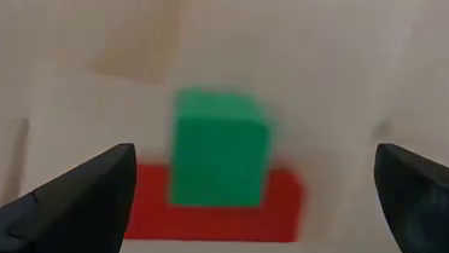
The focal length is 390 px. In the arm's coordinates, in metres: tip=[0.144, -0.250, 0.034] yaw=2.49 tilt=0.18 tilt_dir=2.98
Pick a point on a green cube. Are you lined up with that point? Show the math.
Green cube: at (220, 147)
Spot straight below the gripper: (240, 130)
Offset right in the picture ≈ -0.007 m
Offset up in the picture ≈ -0.007 m
Picture right, in the arm's axes = (cos(yaw), sin(yaw)) = (cos(2.49), sin(2.49)) = (-0.795, 0.606)
Picture up, in the arm's axes = (-sin(yaw), cos(yaw)) = (-0.606, -0.795)
Move = offset right × picture right + offset up × picture up = -0.007 × (-0.795, 0.606) + (-0.007) × (-0.606, -0.795) = (0.010, 0.001) m
Goal = tip + move = (0.144, -0.250) + (0.010, 0.001) = (0.154, -0.249) m
Length of the move = √(0.010² + 0.001²) = 0.010 m
Lined up (within 0.02 m)? 0.010 < 0.02, so yes
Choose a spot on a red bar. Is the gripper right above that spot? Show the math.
Red bar: at (281, 219)
Spot straight below the gripper: (240, 130)
Offset right in the picture ≈ 0.024 m
Offset up in the picture ≈ -0.052 m
Picture right, in the arm's axes = (cos(yaw), sin(yaw)) = (cos(2.49), sin(2.49)) = (-0.795, 0.606)
Picture up, in the arm's axes = (-sin(yaw), cos(yaw)) = (-0.606, -0.795)
Move = offset right × picture right + offset up × picture up = 0.024 × (-0.795, 0.606) + (-0.052) × (-0.606, -0.795) = (0.012, 0.056) m
Goal = tip + move = (0.144, -0.250) + (0.012, 0.056) = (0.156, -0.194) m
Length of the move = √(0.012² + 0.056²) = 0.057 m
Lined up (within 0.02 m)? 0.057 ≥ 0.02, so no
